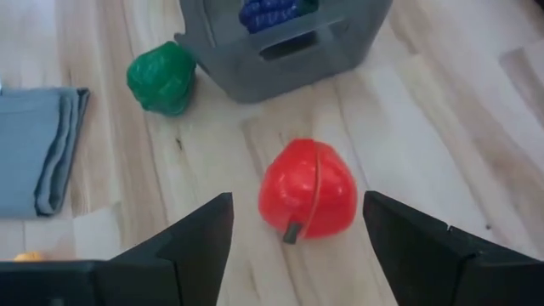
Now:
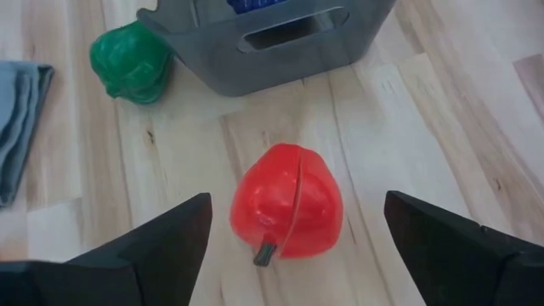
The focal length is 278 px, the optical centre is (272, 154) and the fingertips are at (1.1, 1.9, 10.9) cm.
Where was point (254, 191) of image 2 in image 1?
[279, 179]
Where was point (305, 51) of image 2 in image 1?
[311, 60]
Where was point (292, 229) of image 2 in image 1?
[315, 209]
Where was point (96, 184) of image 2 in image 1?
[133, 189]
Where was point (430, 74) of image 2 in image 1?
[425, 72]
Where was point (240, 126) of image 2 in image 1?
[259, 129]
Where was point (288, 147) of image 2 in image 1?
[304, 141]
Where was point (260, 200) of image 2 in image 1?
[285, 185]
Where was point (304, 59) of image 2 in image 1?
[311, 66]
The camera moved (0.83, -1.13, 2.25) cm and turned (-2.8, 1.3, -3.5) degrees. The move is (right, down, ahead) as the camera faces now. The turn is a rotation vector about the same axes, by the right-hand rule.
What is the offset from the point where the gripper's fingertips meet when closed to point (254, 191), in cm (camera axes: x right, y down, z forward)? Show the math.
Match in image 1: (279, 179)
Lens distortion: small
Without the rotation = (279, 179) rotated by (2.8, -1.3, 3.5) degrees = (272, 166)
Disparity in y = 166 - 191 = -25 px
Pixels from centre = 166 - 154 = 12 px
Depth = (focal length * move down - pixels from centre * move ahead) / disparity = (278 * (-1.13) - 12 * 2.25) / (-25) = (-314.14 - 27) / (-25) = -341.14 / (-25) = 13.6 cm
Right of the camera = (x - centre x) * depth / focal length = (254 - 272) * 13.6 / 278 = -0.9 cm
Down from the camera = (y - centre y) * depth / focal length = (191 - 154) * 13.6 / 278 = 1.8 cm
From the fingertips = (right, down, depth) - fingertips = (-0.9, 1.8, 13.6) - (1.1, 1.9, 10.9) = (-2.0, -0.1, 2.7) cm
Between the fingers? no
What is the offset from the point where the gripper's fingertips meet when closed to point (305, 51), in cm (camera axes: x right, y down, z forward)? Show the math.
Match in image 1: (311, 60)
Lens distortion: small
Without the rotation = (311, 60) rotated by (2.8, -1.3, 3.5) degrees = (311, 47)
Disparity in x = 311 - 305 = 6 px, too small to triangulate
Estimated depth: about 16.3 cm
Right of the camera = (x - centre x) * depth / focal length = (305 - 272) * 16.3 / 278 = 1.9 cm
Down from the camera = (y - centre y) * depth / focal length = (51 - 154) * 16.3 / 278 = -6.0 cm
From the fingertips = (right, down, depth) - fingertips = (1.9, -6.0, 16.3) - (1.1, 1.9, 10.9) = (0.8, -7.9, 5.4) cm
Between the fingers? no
